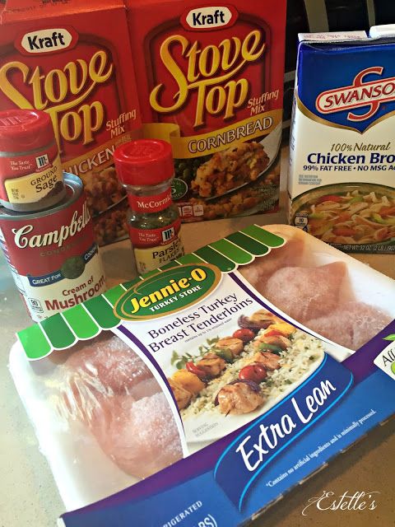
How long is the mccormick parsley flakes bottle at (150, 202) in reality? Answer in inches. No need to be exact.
4 in.
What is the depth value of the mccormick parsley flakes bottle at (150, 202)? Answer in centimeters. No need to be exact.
55 cm.
